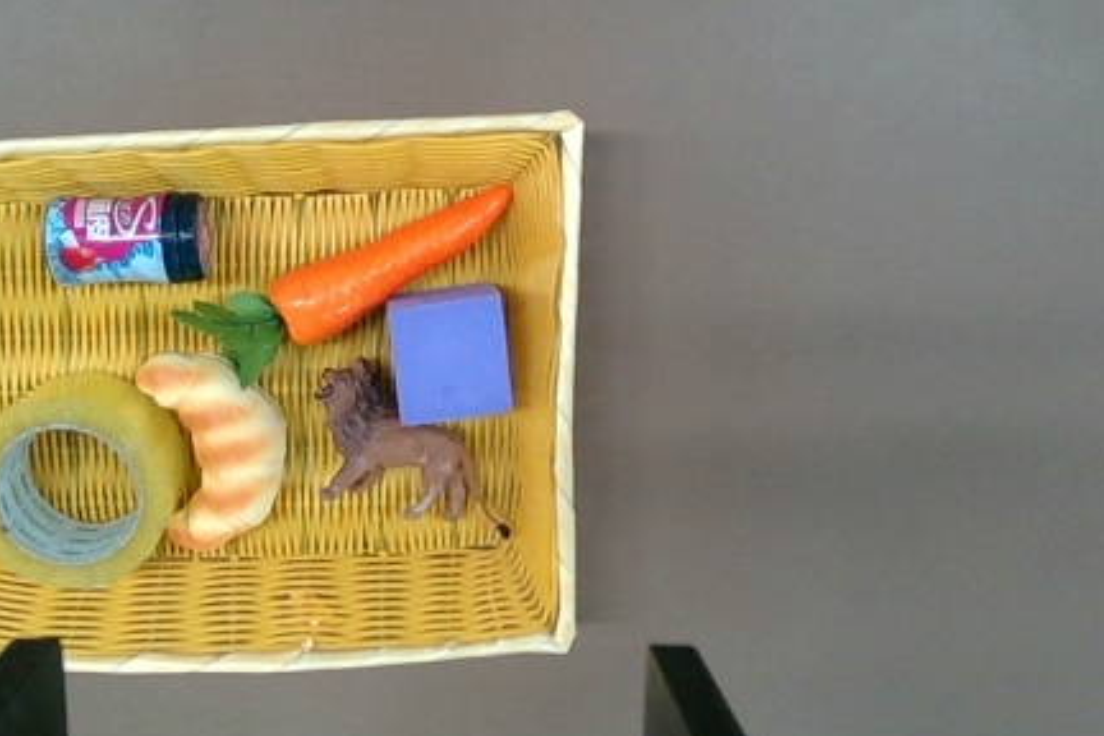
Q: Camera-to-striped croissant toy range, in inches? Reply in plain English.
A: 21.3 inches, roughly.
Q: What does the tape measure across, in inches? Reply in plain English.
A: The tape: about 4.7 inches.
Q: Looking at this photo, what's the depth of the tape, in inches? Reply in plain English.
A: About 21.8 inches from the camera.
